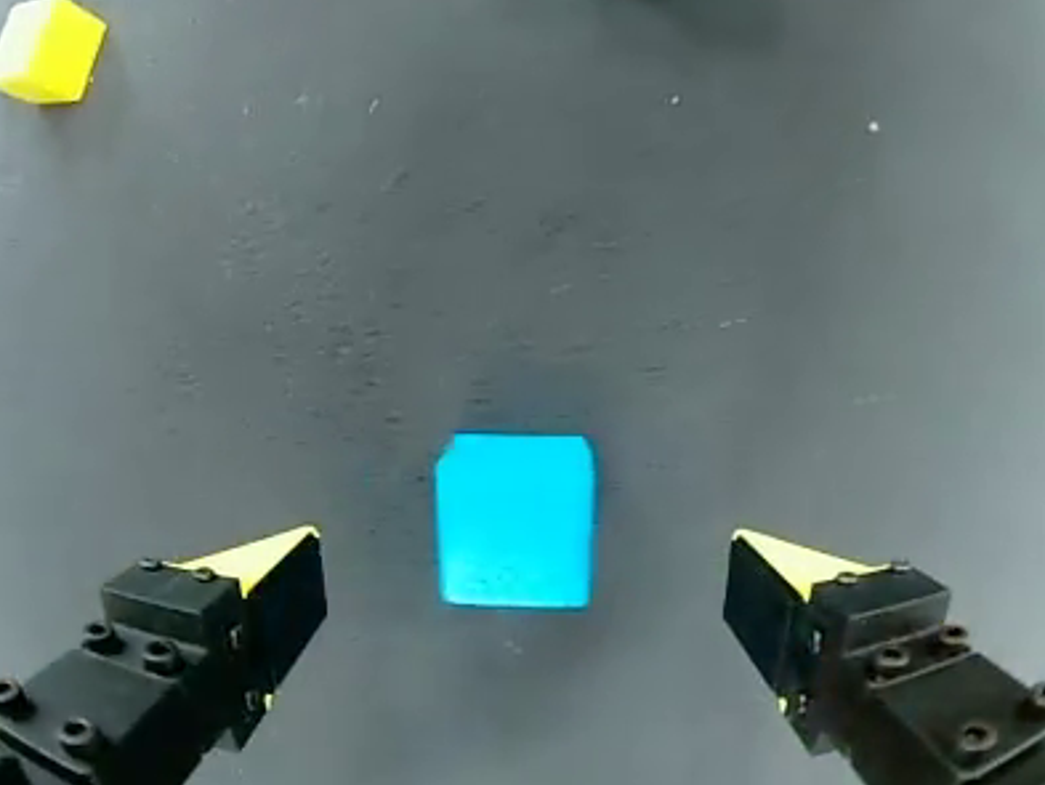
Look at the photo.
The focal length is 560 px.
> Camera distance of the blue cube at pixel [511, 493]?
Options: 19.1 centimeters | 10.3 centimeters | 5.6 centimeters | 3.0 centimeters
10.3 centimeters
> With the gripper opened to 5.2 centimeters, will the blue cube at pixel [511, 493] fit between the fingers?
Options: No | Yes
Yes
